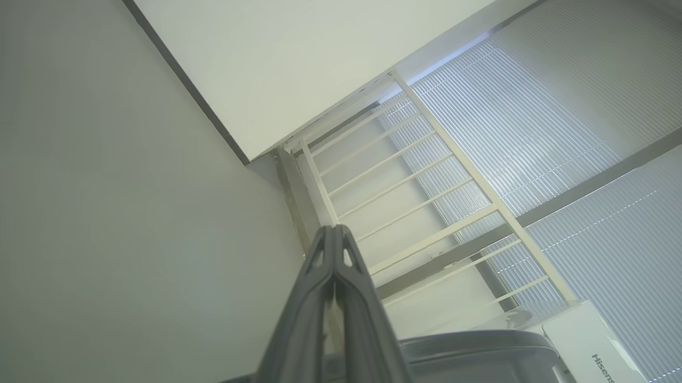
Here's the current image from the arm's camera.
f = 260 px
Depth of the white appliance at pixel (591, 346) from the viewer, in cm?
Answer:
Roughly 35.1 cm from the viewpoint.
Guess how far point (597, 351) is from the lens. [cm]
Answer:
It's 34.7 cm away.
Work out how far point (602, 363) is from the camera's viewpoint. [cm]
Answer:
33.9 cm from the camera.
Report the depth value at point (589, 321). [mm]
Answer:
363 mm.
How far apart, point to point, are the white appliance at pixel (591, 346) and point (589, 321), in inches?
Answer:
The distance is about 1.3 in.
